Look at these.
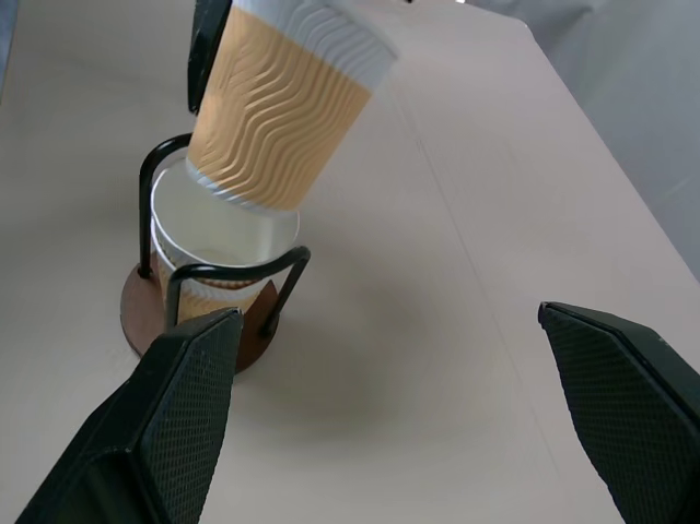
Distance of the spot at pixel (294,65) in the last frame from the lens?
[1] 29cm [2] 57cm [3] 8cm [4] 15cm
[4]
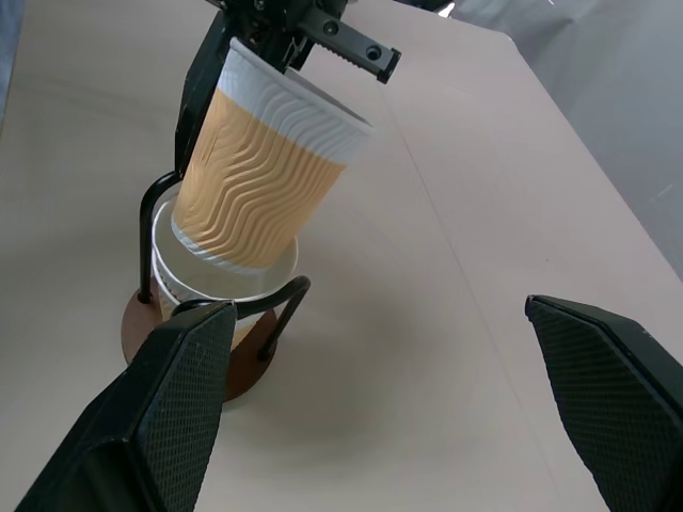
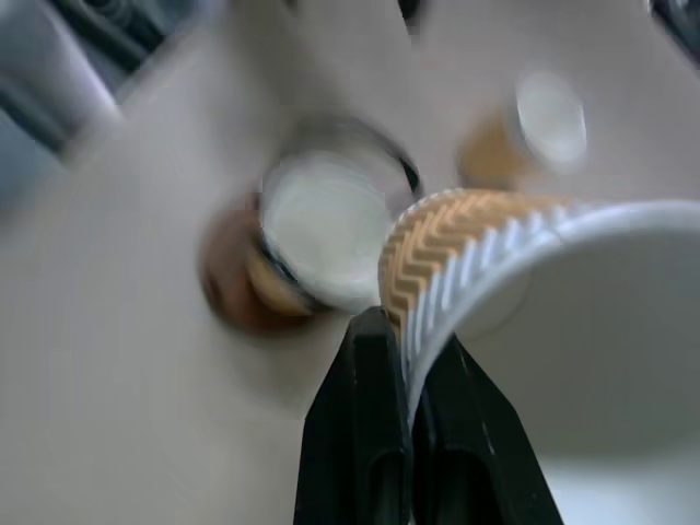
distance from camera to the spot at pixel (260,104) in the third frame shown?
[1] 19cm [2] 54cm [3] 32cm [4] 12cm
[3]
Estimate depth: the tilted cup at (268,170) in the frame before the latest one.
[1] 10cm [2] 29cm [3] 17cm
[3]
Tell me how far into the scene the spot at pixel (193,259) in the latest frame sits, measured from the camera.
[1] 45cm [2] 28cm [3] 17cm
[2]
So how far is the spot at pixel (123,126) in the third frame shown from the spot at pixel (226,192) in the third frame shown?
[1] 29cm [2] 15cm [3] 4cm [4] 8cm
[4]
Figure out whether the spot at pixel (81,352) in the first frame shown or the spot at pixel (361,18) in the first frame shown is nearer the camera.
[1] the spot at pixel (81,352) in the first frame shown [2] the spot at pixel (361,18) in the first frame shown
[2]
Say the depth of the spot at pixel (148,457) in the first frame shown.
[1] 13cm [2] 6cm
[2]
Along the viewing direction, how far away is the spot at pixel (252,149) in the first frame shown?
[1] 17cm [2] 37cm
[1]
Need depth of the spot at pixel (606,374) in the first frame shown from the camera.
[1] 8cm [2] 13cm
[1]
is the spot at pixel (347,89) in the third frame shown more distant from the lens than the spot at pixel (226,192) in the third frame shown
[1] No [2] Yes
[2]
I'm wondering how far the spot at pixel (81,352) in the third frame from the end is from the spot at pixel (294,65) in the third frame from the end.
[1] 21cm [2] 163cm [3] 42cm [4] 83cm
[1]
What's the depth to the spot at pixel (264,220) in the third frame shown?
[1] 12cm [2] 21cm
[2]
